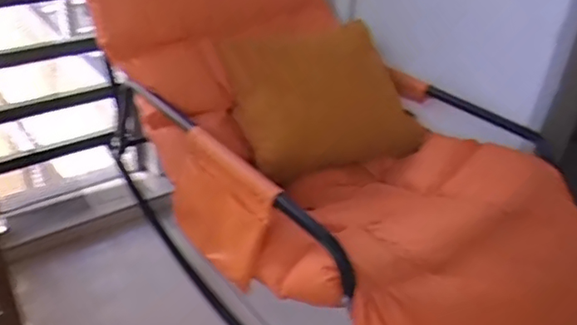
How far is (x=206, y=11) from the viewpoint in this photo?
1.378 metres

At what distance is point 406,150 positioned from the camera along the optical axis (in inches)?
50.47

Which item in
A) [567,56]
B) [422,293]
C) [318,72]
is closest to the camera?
[422,293]

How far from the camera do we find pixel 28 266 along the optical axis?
5.346ft

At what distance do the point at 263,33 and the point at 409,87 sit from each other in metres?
0.386

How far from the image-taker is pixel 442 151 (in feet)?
4.021

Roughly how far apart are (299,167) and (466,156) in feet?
1.222

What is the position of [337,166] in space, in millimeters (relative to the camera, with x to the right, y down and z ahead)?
(112, 10, 1305)

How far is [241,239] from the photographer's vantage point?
1.044m

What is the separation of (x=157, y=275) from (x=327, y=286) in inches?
33.96

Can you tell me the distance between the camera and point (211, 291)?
148.6 centimetres

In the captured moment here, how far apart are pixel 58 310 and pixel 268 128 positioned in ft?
2.828

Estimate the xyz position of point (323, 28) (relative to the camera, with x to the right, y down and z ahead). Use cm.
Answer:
(8.6, -32.5, 139.8)

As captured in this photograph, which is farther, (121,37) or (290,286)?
(121,37)

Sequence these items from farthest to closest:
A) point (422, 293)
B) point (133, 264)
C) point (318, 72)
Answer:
1. point (133, 264)
2. point (318, 72)
3. point (422, 293)

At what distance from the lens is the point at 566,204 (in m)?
1.107

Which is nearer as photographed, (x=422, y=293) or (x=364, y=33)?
(x=422, y=293)

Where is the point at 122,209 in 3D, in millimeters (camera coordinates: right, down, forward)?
(-470, 134, 1621)

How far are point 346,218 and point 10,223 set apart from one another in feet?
3.316

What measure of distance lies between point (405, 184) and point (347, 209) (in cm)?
20.8

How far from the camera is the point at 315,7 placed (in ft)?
4.690

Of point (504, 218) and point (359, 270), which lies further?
point (504, 218)

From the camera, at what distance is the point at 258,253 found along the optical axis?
1021 mm
